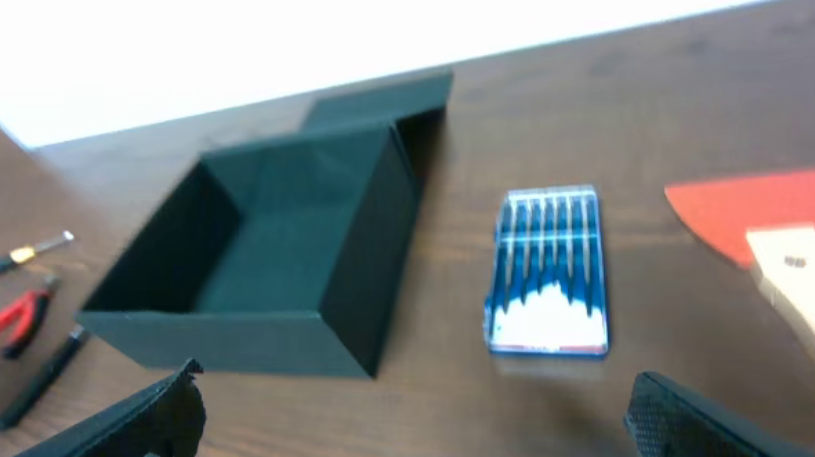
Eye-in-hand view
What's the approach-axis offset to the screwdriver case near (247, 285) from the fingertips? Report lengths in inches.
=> Approx. 10.3 in
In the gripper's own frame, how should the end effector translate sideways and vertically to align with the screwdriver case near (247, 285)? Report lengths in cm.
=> 14.2 cm left / 11.8 cm down
